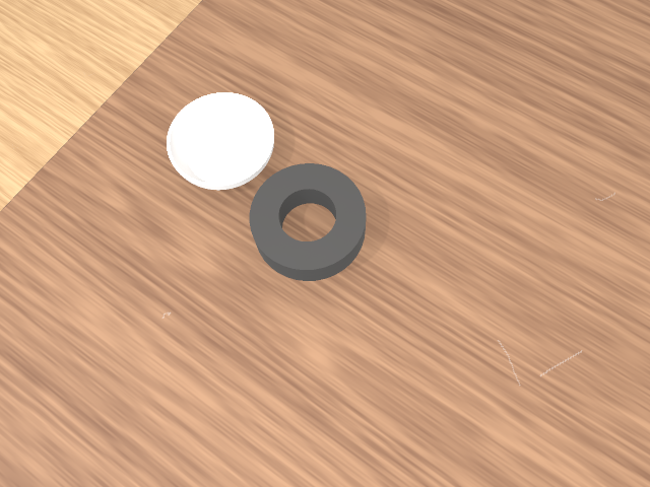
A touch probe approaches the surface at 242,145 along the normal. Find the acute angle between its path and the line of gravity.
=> 0 deg
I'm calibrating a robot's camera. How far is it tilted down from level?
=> 68 deg
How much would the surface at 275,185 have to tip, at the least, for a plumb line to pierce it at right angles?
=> 0 deg
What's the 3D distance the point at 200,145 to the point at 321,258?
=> 112 millimetres
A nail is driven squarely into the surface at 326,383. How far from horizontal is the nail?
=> 90 deg
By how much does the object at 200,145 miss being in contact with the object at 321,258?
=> 9 millimetres
